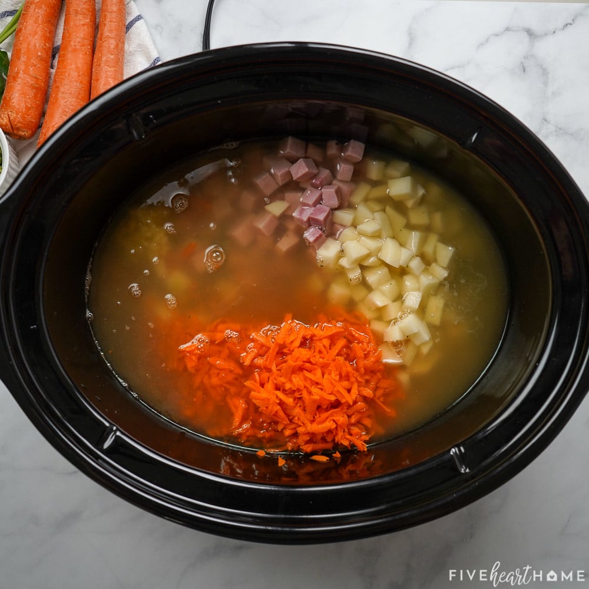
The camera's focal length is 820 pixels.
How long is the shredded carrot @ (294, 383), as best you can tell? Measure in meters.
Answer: 0.125 meters end to end.
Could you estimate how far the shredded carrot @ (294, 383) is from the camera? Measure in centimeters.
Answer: Its depth is about 47.2 centimeters.
